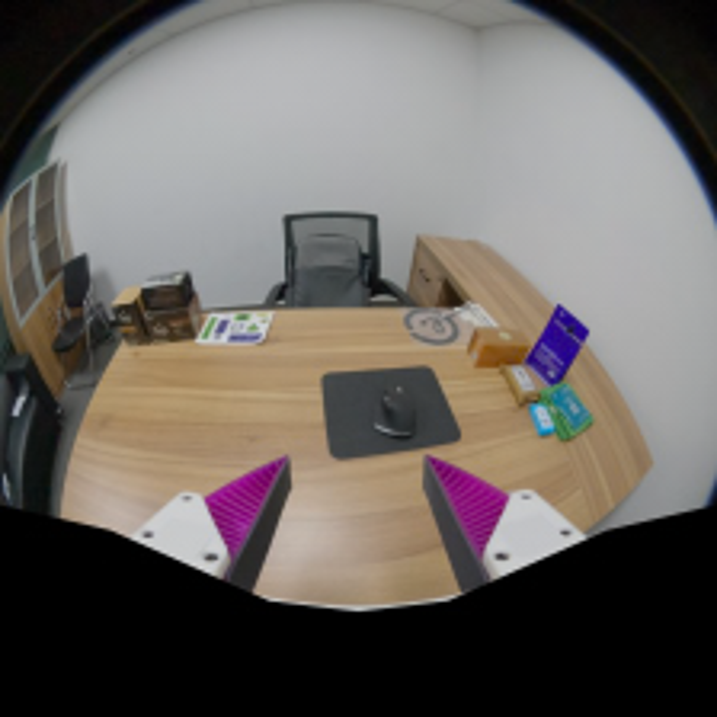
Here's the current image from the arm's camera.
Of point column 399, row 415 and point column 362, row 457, point column 362, row 457 is lower.
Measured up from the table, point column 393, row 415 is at 3cm.
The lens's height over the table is 44cm.
